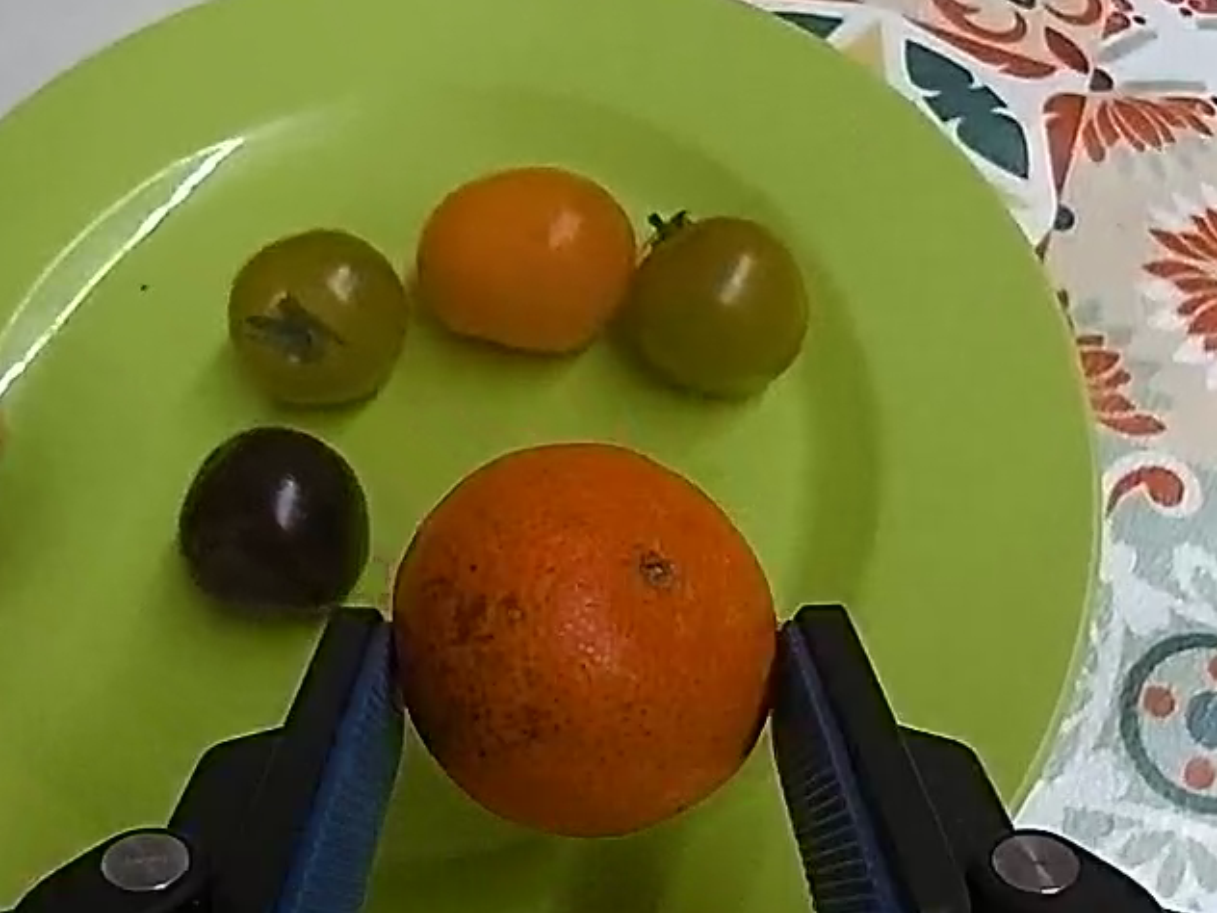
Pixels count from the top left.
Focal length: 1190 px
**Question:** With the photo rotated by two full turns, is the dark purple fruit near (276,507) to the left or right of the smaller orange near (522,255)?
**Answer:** left

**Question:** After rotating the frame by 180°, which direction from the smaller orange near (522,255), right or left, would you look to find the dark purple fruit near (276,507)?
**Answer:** right

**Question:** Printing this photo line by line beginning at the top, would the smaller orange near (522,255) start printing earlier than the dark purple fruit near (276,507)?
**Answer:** yes

